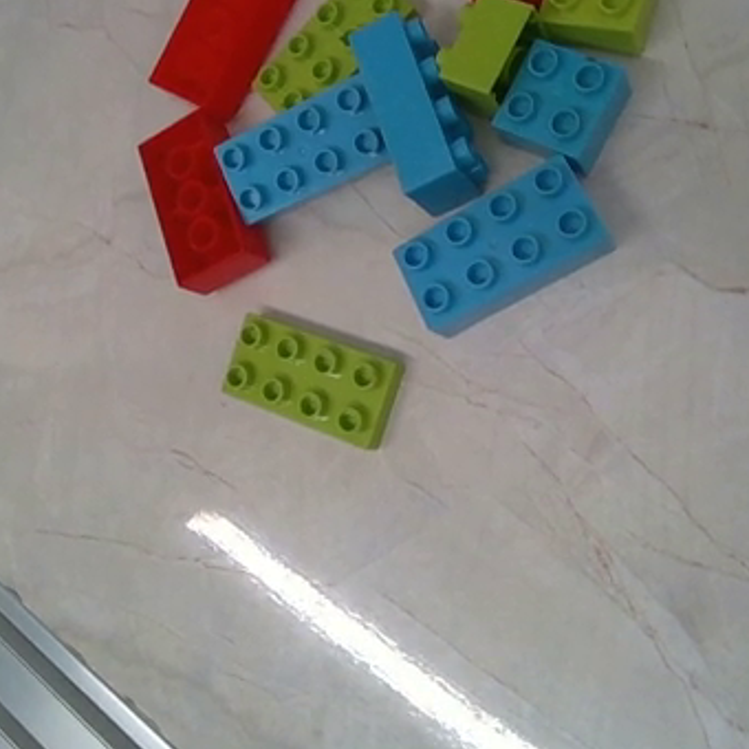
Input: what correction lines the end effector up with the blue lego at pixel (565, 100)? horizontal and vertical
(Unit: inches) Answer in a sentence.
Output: To center the blue lego at pixel (565, 100) on the tool axis, the gripper moves 3.0 in to the right and 0.4 in up.
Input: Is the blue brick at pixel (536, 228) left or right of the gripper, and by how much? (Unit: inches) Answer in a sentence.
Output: To be in line with the blue brick at pixel (536, 228), the fingertips should slide 2.6 in to the right.
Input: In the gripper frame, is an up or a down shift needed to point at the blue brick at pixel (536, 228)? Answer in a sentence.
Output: In the tool frame, pointing straight at the blue brick at pixel (536, 228) requires the gripper to move down.
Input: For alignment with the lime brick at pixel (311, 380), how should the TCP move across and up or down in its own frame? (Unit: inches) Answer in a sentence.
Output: The sideways and vertical offset from the gripper's axis to the lime brick at pixel (311, 380) is 0.2 in to the left and 3.4 in down.
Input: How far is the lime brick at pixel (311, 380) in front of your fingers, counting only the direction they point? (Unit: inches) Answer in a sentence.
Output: Counting only the direction the gripper points, the lime brick at pixel (311, 380) is ahead of the jaw tips by 7.8 in.
